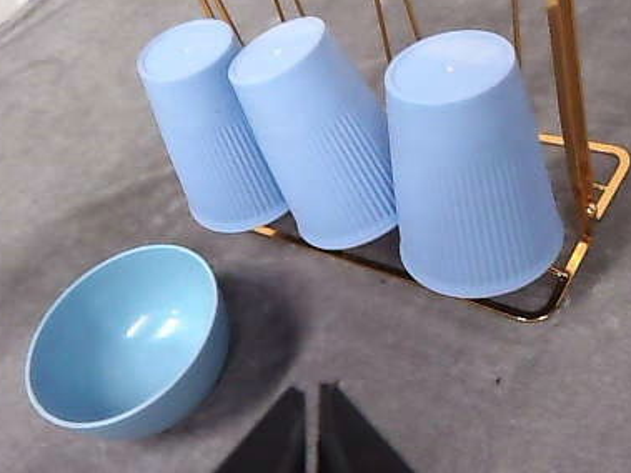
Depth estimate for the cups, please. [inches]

about 12.6 in

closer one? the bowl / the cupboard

the cupboard

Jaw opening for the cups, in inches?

about 2.6 in

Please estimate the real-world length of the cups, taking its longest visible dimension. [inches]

about 4.9 in

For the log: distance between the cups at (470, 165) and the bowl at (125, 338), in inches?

about 10.1 in

